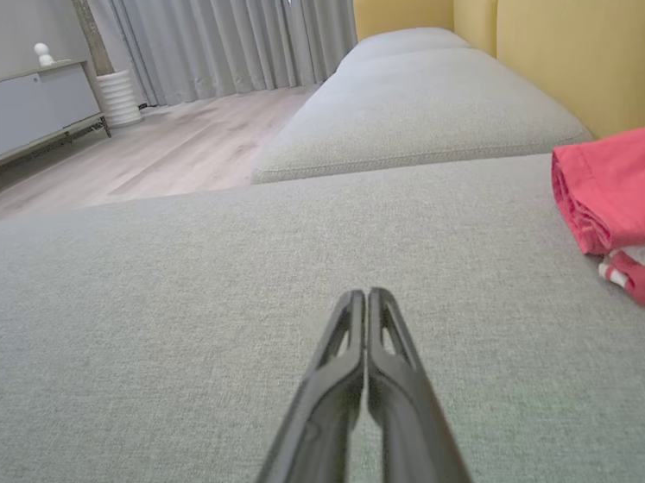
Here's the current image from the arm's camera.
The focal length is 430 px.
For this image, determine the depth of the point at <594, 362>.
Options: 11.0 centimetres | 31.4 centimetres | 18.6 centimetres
18.6 centimetres
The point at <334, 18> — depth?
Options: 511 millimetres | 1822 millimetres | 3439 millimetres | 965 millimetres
3439 millimetres
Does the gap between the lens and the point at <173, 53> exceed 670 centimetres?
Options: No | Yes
No
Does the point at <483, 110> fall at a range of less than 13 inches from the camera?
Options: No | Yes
No
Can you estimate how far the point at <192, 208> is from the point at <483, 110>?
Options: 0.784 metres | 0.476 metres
0.476 metres
